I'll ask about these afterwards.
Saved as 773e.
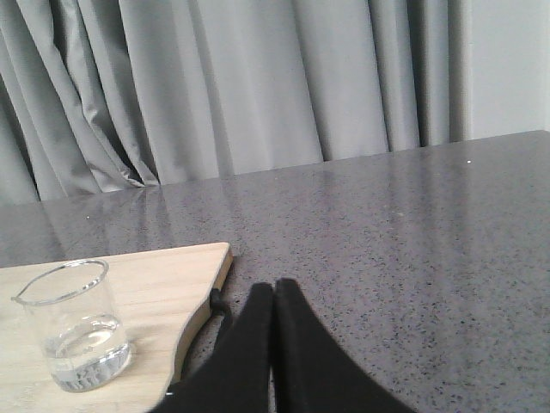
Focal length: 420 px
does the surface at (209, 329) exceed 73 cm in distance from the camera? no
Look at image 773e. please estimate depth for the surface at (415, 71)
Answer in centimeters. Its depth is about 68.8 cm.
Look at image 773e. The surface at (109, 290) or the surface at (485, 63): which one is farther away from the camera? The surface at (485, 63) is further.
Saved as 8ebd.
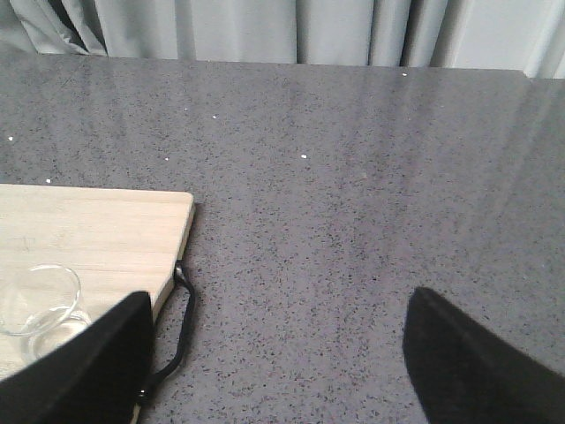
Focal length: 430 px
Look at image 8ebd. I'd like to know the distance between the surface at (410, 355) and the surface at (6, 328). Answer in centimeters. 29.8 cm or so.
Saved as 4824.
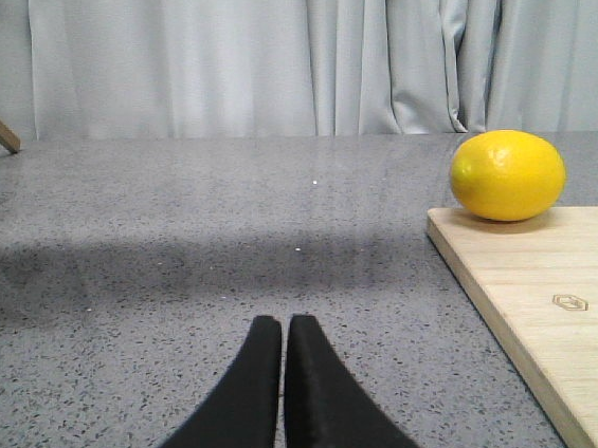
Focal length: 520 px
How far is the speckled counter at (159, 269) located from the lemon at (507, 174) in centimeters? Straight line: 24.0 cm.
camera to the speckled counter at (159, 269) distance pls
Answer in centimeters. Roughly 35.7 cm.
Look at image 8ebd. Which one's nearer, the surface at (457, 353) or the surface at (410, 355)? Should be the surface at (457, 353).
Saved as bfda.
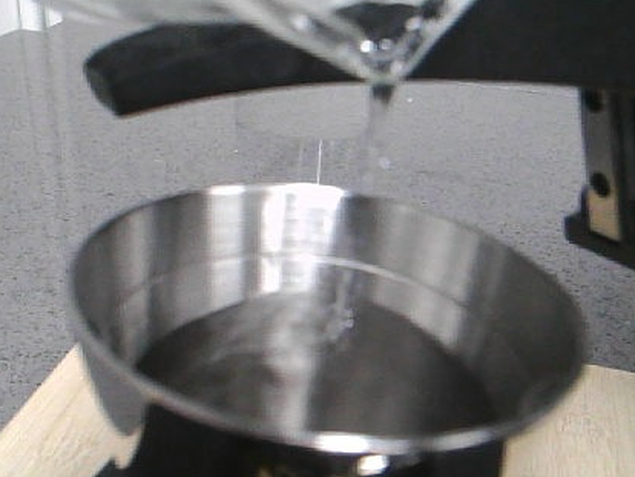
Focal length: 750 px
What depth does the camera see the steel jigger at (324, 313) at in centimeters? Maybe 14.6 cm.
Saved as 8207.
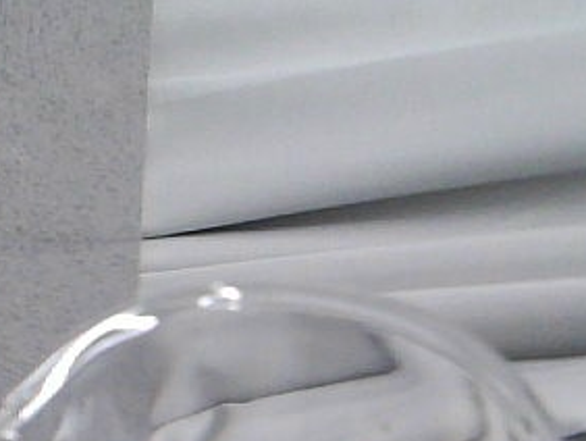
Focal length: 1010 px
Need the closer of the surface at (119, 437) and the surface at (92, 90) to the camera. Going with the surface at (119, 437).
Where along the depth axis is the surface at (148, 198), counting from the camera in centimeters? Looks like 63.9 cm.
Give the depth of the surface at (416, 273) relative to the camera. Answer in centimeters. 55.8 cm, roughly.
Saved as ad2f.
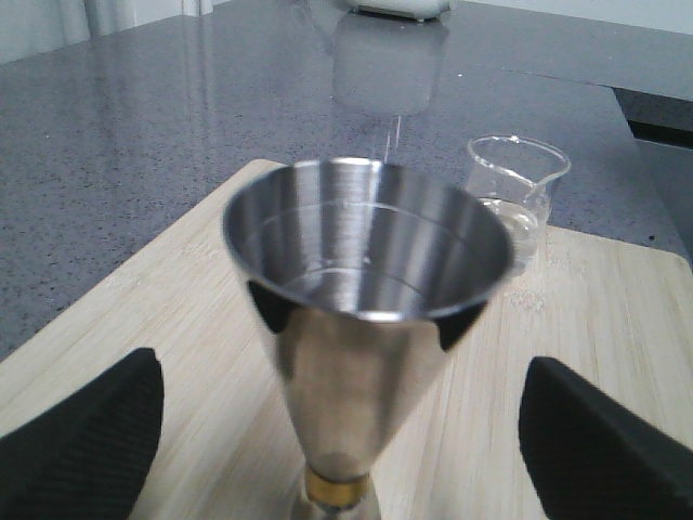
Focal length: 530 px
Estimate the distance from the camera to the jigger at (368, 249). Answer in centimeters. Roughly 11.3 cm from the viewpoint.
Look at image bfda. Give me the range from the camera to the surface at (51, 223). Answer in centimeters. The depth is 44.7 cm.
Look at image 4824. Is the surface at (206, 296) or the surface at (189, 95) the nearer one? The surface at (206, 296) is in front.
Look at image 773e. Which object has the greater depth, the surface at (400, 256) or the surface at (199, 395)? The surface at (400, 256) sits farther back.
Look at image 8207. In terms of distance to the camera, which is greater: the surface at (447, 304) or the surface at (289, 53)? The surface at (289, 53), I'd say.
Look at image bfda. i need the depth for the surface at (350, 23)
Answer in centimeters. Close to 7.9 cm.
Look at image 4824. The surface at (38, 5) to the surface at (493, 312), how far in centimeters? Roughly 63.2 cm.
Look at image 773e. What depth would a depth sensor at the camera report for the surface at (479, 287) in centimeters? That's 30.2 cm.
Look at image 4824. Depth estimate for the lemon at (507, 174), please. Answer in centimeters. Approximately 34.3 cm.
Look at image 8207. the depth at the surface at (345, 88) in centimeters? 62.6 cm from the camera.
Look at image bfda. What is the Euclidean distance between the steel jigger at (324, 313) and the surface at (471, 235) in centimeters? About 3.2 cm, straight-line.
